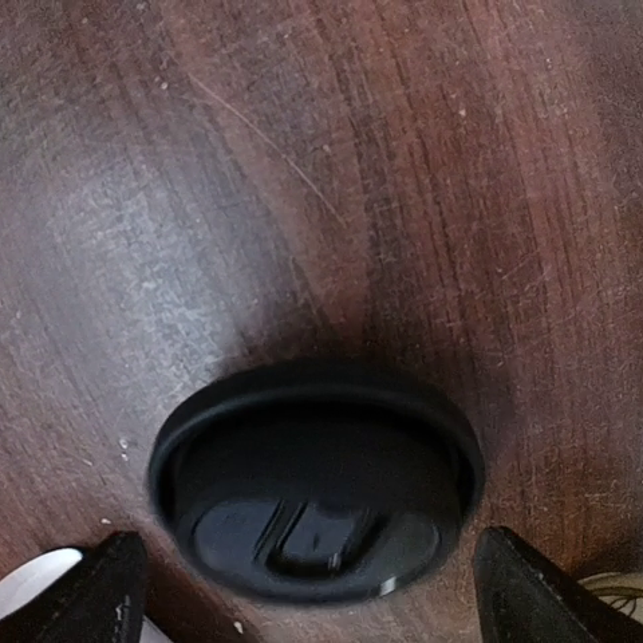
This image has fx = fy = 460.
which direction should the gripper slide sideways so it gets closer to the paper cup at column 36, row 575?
left

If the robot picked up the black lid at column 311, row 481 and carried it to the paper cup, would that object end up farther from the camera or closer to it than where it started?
farther

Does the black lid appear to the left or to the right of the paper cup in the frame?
right

